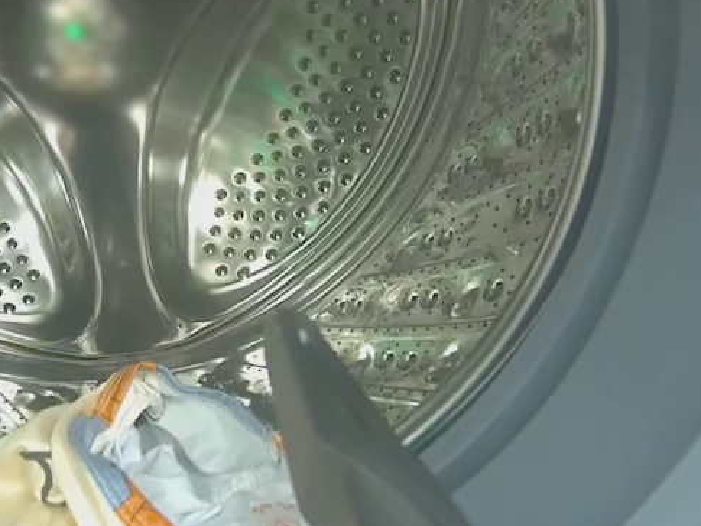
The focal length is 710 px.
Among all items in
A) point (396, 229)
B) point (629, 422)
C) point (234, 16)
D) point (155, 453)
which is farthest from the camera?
point (396, 229)

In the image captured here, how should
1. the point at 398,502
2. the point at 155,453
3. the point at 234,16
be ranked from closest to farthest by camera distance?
the point at 398,502, the point at 155,453, the point at 234,16

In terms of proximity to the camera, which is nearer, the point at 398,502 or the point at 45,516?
the point at 398,502

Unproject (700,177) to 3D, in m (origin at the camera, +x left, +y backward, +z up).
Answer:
(-0.077, -0.190, 0.020)

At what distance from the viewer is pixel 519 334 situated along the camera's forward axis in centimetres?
26.7

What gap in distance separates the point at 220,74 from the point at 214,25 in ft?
0.111

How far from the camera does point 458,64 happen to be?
1.717 ft

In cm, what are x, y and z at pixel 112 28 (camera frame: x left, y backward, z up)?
(14.8, -43.4, 15.2)

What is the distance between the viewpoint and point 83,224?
0.486 metres

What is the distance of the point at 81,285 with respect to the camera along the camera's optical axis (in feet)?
1.668

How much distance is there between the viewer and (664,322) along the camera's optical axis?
0.205 meters

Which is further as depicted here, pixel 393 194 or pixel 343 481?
pixel 393 194

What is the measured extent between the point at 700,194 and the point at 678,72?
0.093ft

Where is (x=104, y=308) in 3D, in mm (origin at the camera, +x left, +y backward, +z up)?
(184, -522, -36)

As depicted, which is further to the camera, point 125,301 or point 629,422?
point 125,301

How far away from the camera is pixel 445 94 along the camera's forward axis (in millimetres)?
533

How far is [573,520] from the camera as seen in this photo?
21.2 cm

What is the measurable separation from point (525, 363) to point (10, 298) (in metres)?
0.389

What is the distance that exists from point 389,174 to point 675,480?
387 millimetres

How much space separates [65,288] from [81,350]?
5.4cm

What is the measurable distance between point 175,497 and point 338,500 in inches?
8.00

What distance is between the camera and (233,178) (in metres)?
0.528

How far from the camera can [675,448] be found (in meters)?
0.195
